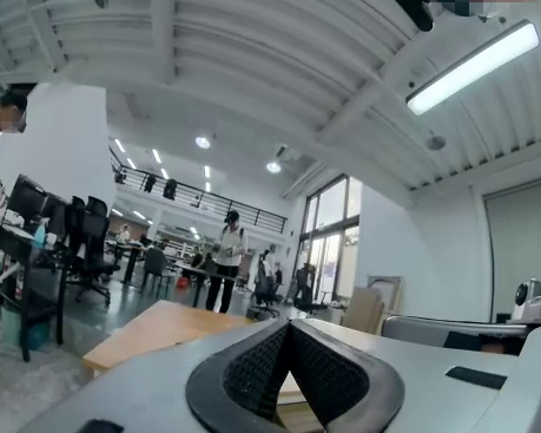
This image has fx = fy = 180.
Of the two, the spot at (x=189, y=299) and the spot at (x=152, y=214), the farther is the spot at (x=152, y=214).
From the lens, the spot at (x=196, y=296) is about 2.0 meters away.
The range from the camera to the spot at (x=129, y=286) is 2.7 meters.
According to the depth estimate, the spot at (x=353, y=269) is 3.8 meters from the camera.
